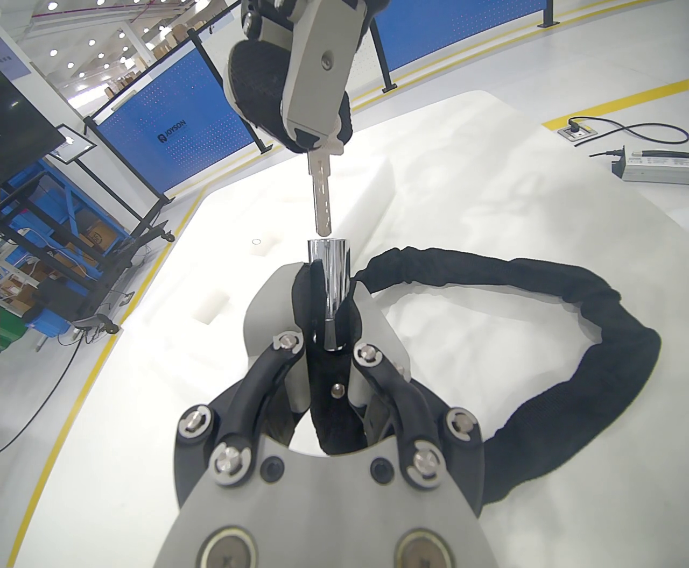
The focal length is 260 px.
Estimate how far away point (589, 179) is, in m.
0.220
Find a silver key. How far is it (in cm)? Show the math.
Location: (321, 189)
Edges: (318, 150), (320, 236)
Span in pixels = √((320 - 318)² + (236 - 150)²) = 86 px
True span ≈ 3.7 cm
Distance from the camera = focal length · true span / span in pixels = 260 · 3.7 / 86 = 11.2 cm
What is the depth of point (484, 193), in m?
0.260
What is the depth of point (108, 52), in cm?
319.9
